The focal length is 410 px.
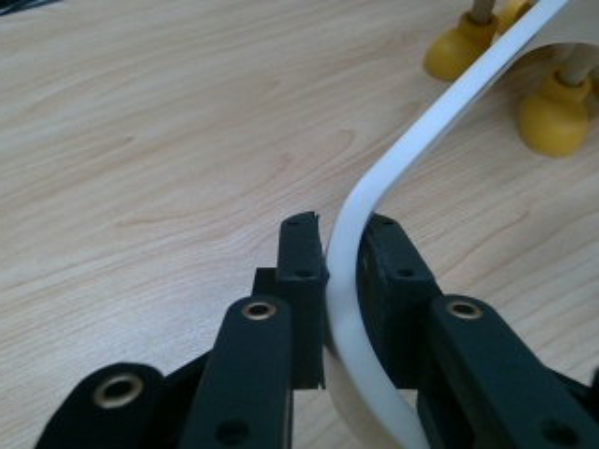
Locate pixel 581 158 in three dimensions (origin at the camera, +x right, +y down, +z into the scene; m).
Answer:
(0.160, -0.038, 0.230)

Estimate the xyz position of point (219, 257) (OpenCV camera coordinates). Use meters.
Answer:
(-0.039, 0.016, 0.198)

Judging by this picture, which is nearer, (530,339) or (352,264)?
(352,264)

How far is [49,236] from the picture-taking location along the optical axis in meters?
0.205

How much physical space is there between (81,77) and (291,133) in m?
0.151

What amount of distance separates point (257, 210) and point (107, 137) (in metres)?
0.107

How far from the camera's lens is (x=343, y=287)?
8.7 cm

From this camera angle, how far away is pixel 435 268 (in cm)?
19.4

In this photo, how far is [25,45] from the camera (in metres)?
0.290

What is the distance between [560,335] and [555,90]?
0.135 m

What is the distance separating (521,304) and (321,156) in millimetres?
126

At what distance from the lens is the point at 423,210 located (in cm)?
21.2

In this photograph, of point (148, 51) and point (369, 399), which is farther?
point (148, 51)

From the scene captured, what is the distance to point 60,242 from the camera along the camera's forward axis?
0.666ft

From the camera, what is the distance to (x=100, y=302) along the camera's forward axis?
0.186 m

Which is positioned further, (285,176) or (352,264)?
(285,176)

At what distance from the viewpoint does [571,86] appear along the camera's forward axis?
0.221 m

